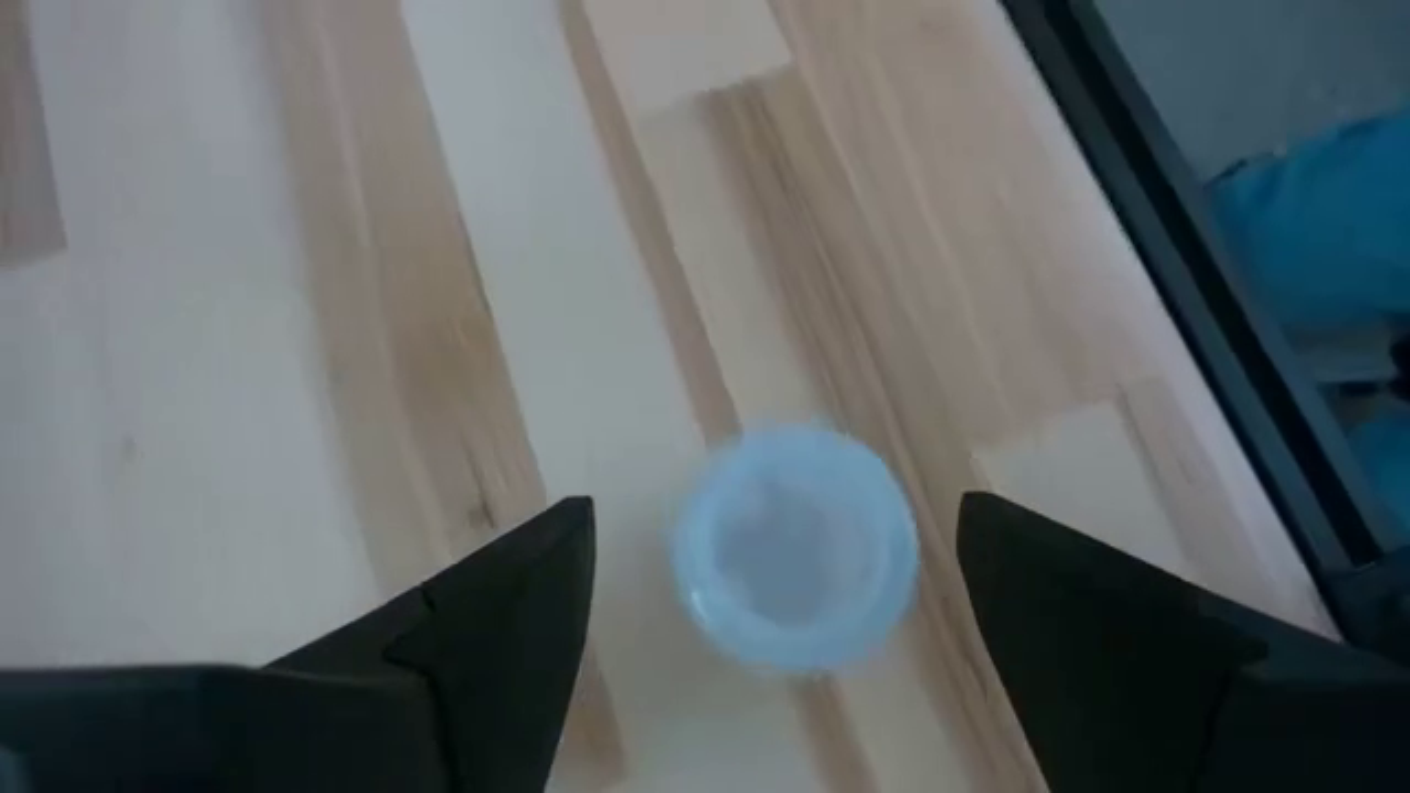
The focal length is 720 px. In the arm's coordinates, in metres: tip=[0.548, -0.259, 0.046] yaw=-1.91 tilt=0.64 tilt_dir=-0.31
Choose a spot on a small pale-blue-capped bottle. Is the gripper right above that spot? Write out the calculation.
Small pale-blue-capped bottle: pixel (796, 549)
Where the gripper would land: (766, 549)
Offset right in the image ~ 0.006 m
Offset up in the image ~ 0.001 m
Image right, in the arm's axes = (cos(yaw), sin(yaw)) = (cos(-1.91), sin(-1.91)) = (-0.333, -0.943)
Image up, in the arm's axes = (-sin(yaw), cos(yaw)) = (0.943, -0.333)
Move = offset right * image right + offset up * image up = 0.006 * (-0.333, -0.943) + 0.001 * (0.943, -0.333) = (-0.001, -0.006) m
Target = tip + move = (0.548, -0.259) + (-0.001, -0.006) = (0.547, -0.265) m
Distance to move = sqrt((-0.001)**2 + (-0.006)**2) = 0.006 m
Lined up (within 0.02 m)? 0.006 < 0.02, so yes
